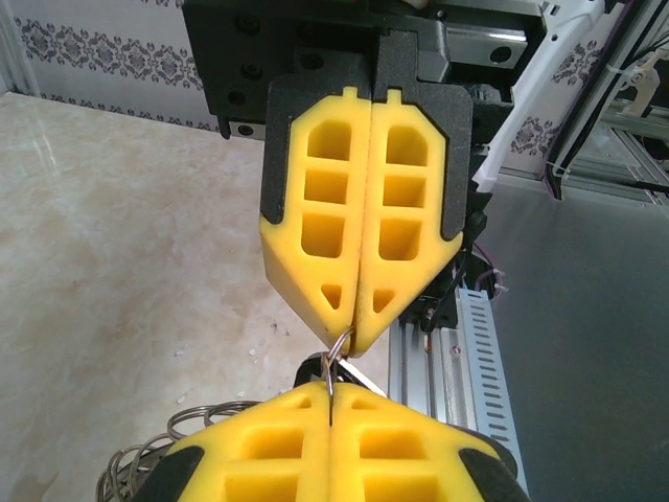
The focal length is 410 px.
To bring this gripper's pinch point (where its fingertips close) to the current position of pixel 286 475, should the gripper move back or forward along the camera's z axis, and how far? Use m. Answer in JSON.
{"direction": "back", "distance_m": 0.035}

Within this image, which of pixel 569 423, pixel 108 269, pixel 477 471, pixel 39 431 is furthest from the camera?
pixel 108 269

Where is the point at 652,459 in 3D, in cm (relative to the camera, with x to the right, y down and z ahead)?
(32.3, 20.3, 40.4)

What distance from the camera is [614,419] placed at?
0.430m

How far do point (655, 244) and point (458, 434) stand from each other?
2.623 feet

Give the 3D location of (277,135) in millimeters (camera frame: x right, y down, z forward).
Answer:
(-12, -30, 103)

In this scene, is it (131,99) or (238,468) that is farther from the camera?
(131,99)

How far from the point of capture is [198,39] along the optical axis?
114 mm

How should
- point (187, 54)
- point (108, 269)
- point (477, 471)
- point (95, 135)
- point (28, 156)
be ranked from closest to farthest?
point (477, 471) → point (108, 269) → point (28, 156) → point (95, 135) → point (187, 54)

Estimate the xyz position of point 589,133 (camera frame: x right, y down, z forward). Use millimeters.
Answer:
(440, -204, 685)

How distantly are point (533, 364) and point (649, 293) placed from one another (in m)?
0.264

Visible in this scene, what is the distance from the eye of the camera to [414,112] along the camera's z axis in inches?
4.17

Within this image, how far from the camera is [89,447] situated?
0.342 metres

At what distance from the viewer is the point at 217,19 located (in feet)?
0.356

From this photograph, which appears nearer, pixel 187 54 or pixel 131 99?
pixel 187 54

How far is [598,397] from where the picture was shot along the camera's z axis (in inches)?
17.59

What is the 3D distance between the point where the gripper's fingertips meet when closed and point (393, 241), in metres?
0.044

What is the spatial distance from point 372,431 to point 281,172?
0.205 ft

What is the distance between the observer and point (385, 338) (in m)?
0.466

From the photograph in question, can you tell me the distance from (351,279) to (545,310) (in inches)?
20.28

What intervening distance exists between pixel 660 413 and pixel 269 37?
0.554 metres

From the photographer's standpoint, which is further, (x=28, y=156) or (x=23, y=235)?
(x=28, y=156)

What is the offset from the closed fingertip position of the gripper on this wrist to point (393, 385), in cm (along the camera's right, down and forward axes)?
(6.7, 10.1, 33.1)

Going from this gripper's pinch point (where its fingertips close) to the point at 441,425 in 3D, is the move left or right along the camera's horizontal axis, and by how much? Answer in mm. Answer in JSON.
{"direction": "right", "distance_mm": 19}

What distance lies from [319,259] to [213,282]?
16.13 inches

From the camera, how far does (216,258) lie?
1.692 feet

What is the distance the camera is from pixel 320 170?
0.336ft
